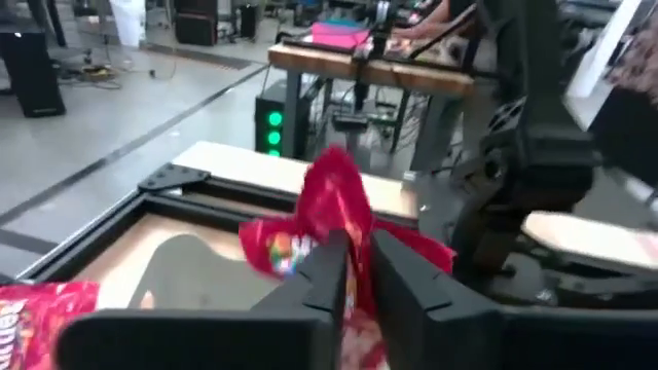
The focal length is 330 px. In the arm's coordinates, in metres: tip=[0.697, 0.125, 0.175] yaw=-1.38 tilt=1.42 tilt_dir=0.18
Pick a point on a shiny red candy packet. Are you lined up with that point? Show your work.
Shiny red candy packet: at (331, 206)
Going straight down, the gripper lands at: (361, 245)
Gap right in the image: about -0.011 m
Gap up in the image: about 0.006 m
Image right, in the arm's axes = (cos(yaw), sin(yaw)) = (cos(-1.38), sin(-1.38)) = (0.190, -0.982)
Image up, in the arm's axes = (-sin(yaw), cos(yaw)) = (0.982, 0.190)
Move = gap right * image right + gap up * image up = -0.011 * (0.190, -0.982) + 0.006 * (0.982, 0.190) = (0.004, 0.012) m
Goal = tip + move = (0.697, 0.125) + (0.004, 0.012) = (0.701, 0.137) m
Length of the move = sqrt(0.004^2 + 0.012^2) = 0.013 m
Lined up (within 0.02 m)? 0.013 < 0.02, so yes
